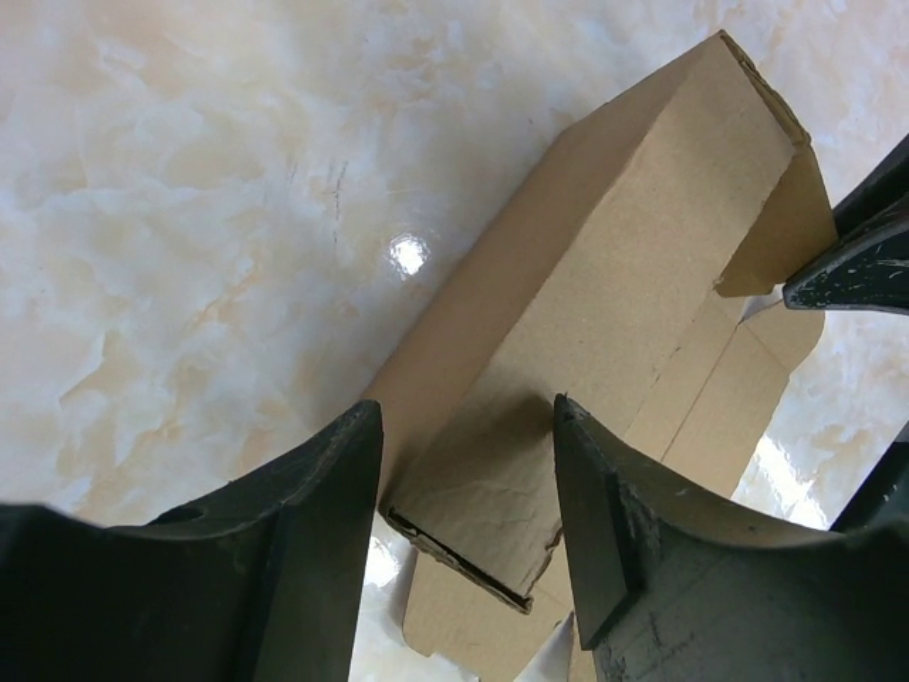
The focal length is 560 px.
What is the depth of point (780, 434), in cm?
31.0
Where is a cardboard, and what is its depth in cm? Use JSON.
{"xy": [679, 199], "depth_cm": 16.9}
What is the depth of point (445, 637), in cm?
22.9
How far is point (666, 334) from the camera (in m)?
0.166
